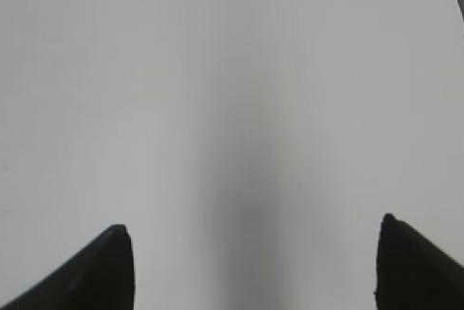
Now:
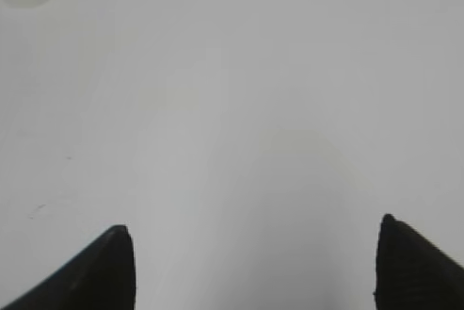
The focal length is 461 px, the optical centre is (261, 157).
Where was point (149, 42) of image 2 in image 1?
[79, 28]
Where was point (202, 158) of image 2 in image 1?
[148, 165]
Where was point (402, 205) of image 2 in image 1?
[342, 202]
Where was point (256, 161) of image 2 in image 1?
[202, 164]
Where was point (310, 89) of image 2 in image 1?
[254, 78]
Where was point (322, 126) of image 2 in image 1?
[267, 121]
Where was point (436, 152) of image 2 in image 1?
[376, 144]
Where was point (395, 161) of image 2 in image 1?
[337, 156]
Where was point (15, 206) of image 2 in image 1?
out of view
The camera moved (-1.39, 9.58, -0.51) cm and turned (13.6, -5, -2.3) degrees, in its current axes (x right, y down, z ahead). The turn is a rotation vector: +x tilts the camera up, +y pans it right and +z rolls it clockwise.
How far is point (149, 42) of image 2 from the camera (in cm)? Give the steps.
Match in image 1: (79, 28)
Lens distortion: small
Without the rotation = (79, 28) rotated by (-13.6, 5, 2.3) degrees = (133, 137)
Parallax in y = 137 - 42 = 95 px
Pixels from centre = 137 - 157 = -20 px
Depth = (focal length * move down - pixels from centre * move ahead) / parallax = (461 * 9.58 - (-20) * (-0.51)) / 95 = (4416.38 - 10.2) / 95 = 4406.18 / 95 = 46.4 cm
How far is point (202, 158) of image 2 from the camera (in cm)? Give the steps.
Match in image 1: (148, 165)
Lens distortion: small
Without the rotation = (148, 165) rotated by (-13.6, 5, 2.3) degrees = (185, 272)
Parallax in y = 272 - 158 = 114 px
Pixels from centre = 272 - 157 = 115 px
Depth = (focal length * move down - pixels from centre * move ahead) / parallax = (461 * 9.58 - 115 * (-0.51)) / 114 = (4416.38 - (-58.65)) / 114 = 4475.03 / 114 = 39.3 cm
